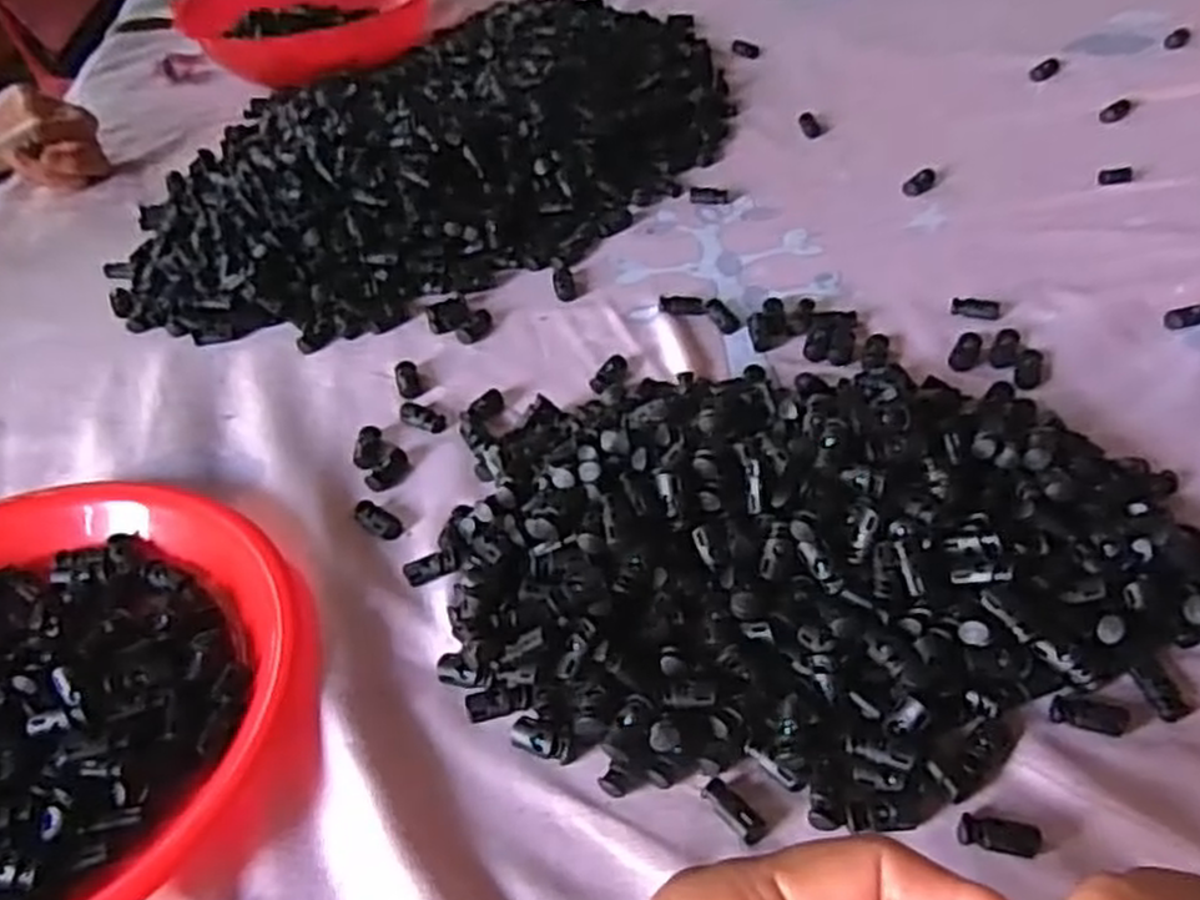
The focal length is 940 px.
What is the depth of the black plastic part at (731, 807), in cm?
36.5
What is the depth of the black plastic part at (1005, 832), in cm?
35.0
